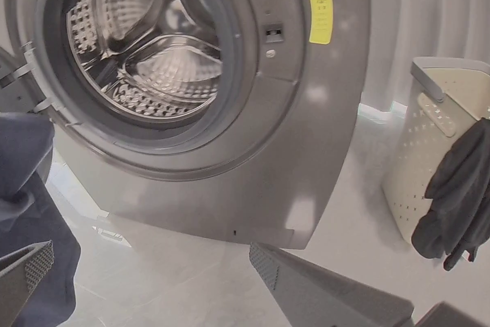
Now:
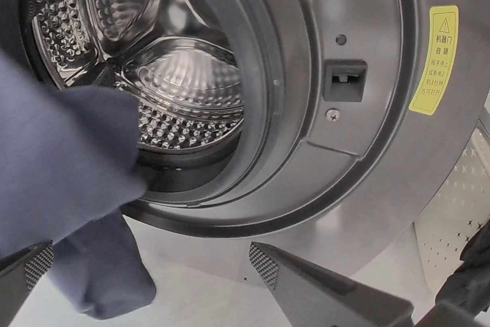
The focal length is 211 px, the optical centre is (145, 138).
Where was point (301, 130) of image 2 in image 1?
[255, 68]
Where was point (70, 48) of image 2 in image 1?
[81, 43]
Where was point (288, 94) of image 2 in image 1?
[244, 44]
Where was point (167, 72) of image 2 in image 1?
[162, 68]
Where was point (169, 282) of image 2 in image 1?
[166, 250]
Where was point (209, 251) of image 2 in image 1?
[203, 203]
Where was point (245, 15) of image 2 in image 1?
[219, 3]
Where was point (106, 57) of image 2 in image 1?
[111, 53]
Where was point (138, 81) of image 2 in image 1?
[137, 75]
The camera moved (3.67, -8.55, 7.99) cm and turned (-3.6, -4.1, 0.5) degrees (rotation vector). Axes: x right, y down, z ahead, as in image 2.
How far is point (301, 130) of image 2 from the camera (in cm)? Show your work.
In image 1: (255, 68)
Lens distortion: too large to triangulate
Depth ~ 11.0 cm
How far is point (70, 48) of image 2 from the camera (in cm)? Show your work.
In image 1: (81, 43)
Lens distortion: too large to triangulate
Depth ~ 46.7 cm
